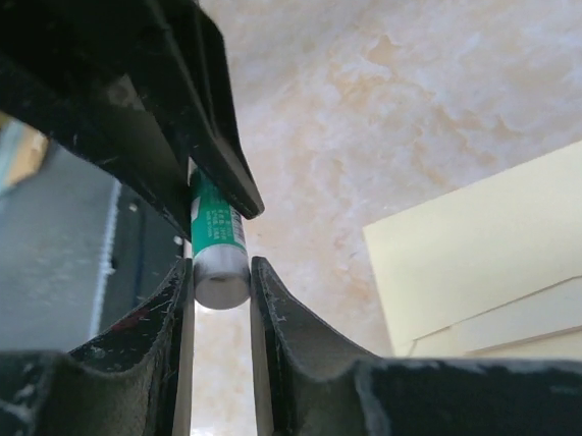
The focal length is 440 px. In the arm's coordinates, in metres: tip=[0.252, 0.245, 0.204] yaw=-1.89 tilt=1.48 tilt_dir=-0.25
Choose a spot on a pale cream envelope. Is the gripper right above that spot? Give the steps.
Pale cream envelope: pixel (563, 220)
Spot straight below the gripper: (226, 266)
Gap right in the image ≈ 0.112 m
Gap up in the image ≈ 0.073 m
Image right, in the arm's axes = (cos(yaw), sin(yaw)) = (cos(-1.89), sin(-1.89)) = (-0.314, -0.949)
Image up, in the arm's axes = (-sin(yaw), cos(yaw)) = (0.949, -0.314)
Move = gap right * image right + gap up * image up = 0.112 * (-0.314, -0.949) + 0.073 * (0.949, -0.314) = (0.034, -0.129) m
Goal = tip + move = (0.252, 0.245) + (0.034, -0.129) = (0.286, 0.116) m
Length of the move = sqrt(0.034^2 + (-0.129)^2) = 0.133 m
Lined up (within 0.02 m)? 0.133 >= 0.02, so no
